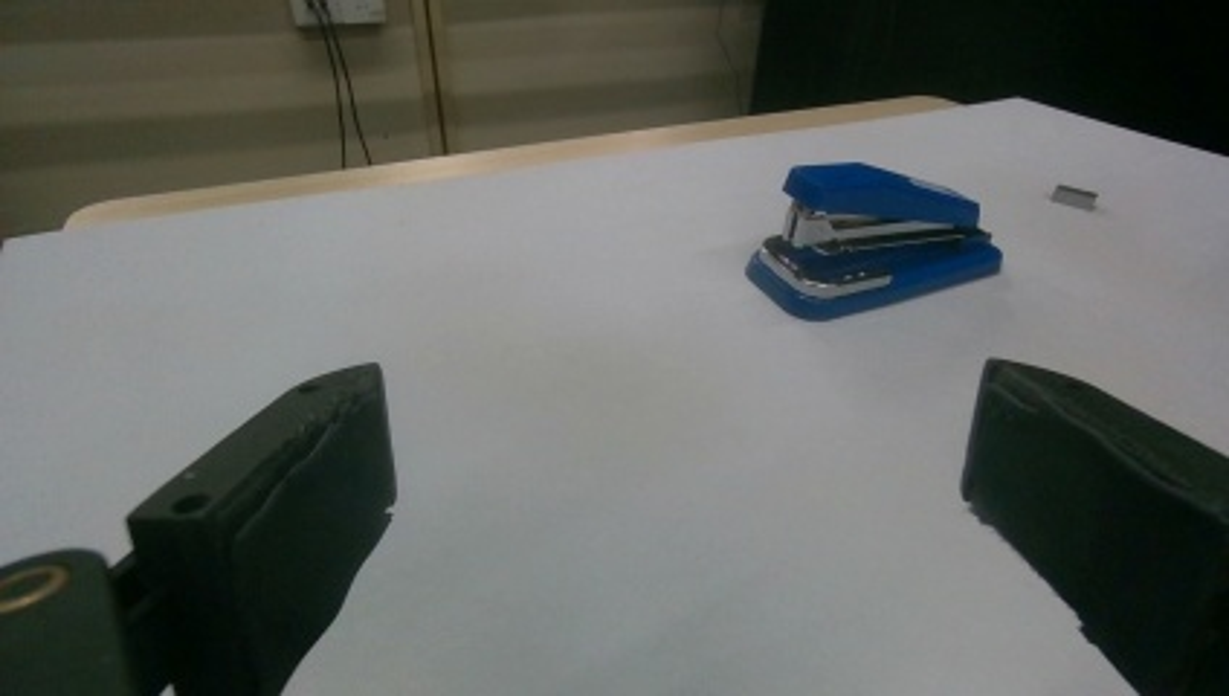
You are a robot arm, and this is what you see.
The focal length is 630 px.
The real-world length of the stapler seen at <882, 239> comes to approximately 4.5in.
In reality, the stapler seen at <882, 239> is 2.7in wide.
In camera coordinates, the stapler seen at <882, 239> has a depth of 12.0in.
